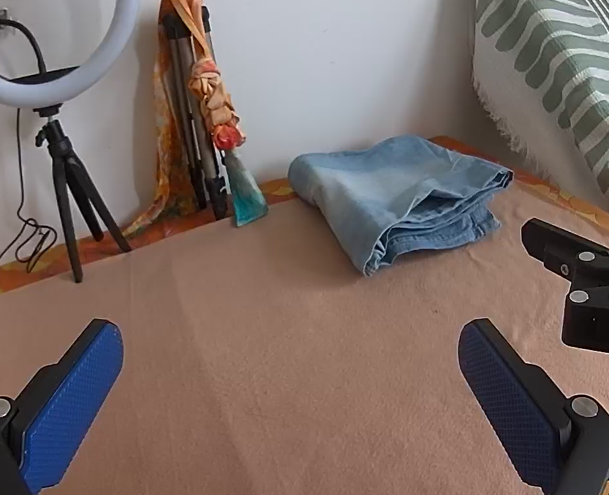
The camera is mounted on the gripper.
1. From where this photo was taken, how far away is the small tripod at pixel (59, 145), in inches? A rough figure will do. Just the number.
16
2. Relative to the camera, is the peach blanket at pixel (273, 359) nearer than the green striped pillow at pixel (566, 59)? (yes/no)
yes
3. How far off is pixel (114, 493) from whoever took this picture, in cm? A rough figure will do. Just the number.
24
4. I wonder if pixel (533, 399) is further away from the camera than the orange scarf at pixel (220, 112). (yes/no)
no
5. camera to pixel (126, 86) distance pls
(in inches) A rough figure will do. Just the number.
19
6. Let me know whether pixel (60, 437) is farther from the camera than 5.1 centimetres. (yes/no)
yes
